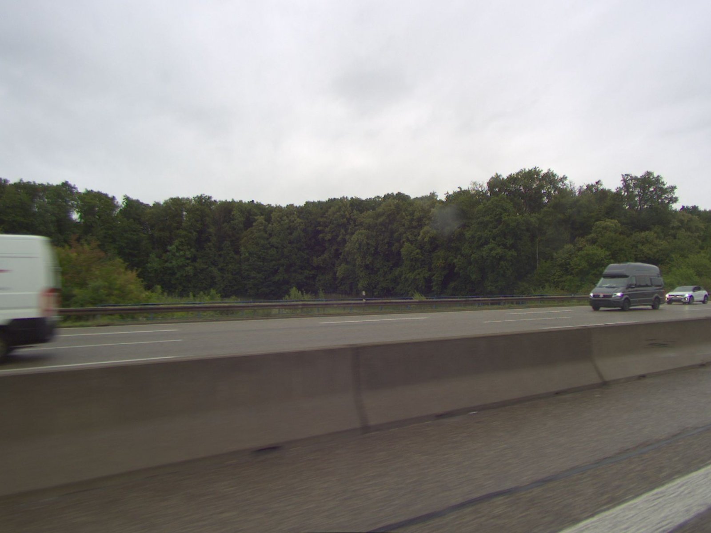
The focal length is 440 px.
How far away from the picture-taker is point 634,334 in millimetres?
7065

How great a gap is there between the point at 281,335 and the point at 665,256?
87.7 meters

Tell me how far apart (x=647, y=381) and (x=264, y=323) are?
12.6 meters

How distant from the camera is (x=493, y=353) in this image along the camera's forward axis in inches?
213

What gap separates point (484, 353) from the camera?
17.6 feet

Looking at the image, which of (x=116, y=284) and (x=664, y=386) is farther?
(x=116, y=284)

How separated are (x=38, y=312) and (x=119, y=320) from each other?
1433mm

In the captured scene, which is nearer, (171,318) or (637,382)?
(637,382)

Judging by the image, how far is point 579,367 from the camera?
6.18 m

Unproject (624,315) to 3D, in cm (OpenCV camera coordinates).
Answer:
(444, 78, 726)

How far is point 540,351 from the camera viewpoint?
19.4 feet

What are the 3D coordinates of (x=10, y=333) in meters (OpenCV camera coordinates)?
(-6.59, 1.22, 8.28)

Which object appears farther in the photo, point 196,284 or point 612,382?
point 196,284

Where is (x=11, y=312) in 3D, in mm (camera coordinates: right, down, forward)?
(-6609, 845, 8347)

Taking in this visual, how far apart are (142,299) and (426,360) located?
23.6 ft

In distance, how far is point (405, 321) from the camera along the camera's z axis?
16642 mm

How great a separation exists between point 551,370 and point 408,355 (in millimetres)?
2398

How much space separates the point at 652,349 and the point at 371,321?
35.6ft

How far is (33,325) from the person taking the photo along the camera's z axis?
8.52 m

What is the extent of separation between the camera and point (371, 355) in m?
4.56

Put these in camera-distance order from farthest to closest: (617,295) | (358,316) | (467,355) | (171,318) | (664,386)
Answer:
(617,295) → (358,316) → (171,318) → (664,386) → (467,355)

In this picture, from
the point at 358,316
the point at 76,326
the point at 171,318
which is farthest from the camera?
the point at 358,316

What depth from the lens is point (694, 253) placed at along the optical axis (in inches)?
2795
